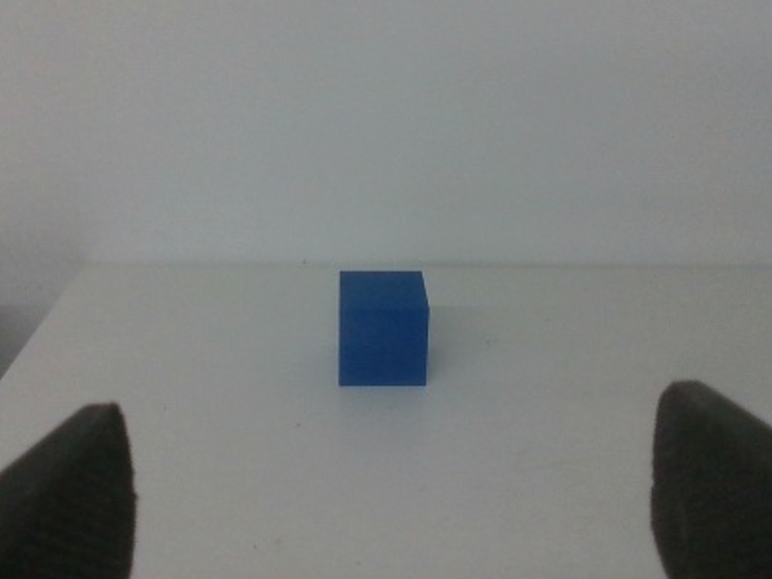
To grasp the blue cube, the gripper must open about 48 mm.
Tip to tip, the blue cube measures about 68 mm.
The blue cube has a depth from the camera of 491 mm.
